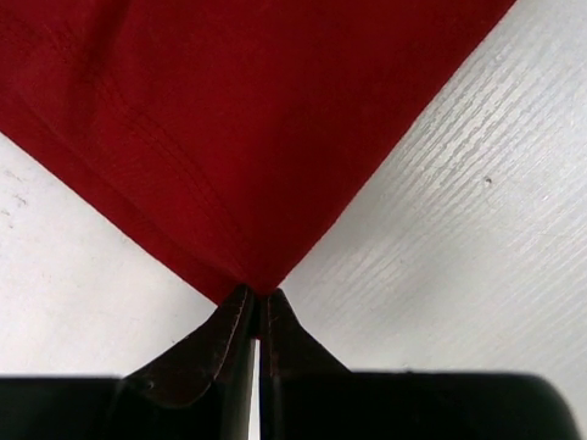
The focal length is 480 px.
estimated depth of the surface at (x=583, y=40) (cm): 13.8
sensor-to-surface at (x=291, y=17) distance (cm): 14.0
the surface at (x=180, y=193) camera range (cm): 16.2
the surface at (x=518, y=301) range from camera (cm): 17.0
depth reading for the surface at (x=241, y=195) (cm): 16.0
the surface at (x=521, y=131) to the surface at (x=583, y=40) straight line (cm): 2.8
